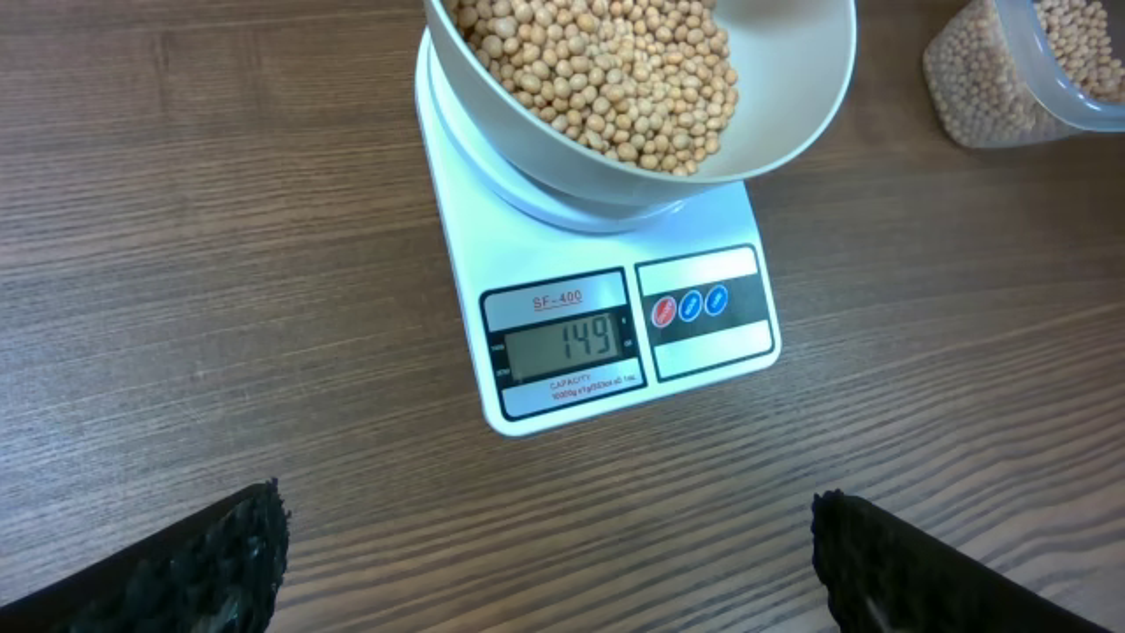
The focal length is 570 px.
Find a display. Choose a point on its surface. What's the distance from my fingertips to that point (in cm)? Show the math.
Where the fingertips would meet: at (558, 519), depth ≈ 9.5 cm
Display: at (552, 349), depth ≈ 24.6 cm
Ahead = object depth - fingertip depth = 24.6 - 9.5 = 15.1 cm
Right of the fingertips ≈ -0.4 cm
Down from the fingertips ≈ -2.0 cm
Distance = sqrt(ahead^2 + right^2 + down^2) = sqrt(15.1^2 + (-0.4)^2 + (-2.0)^2) = 15.2 cm
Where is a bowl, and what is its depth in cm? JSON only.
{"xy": [791, 43], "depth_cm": 23.7}
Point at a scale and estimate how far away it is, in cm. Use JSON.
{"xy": [619, 313], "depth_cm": 25.7}
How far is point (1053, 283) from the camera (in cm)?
37.6
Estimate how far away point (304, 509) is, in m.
0.223
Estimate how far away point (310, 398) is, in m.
0.232
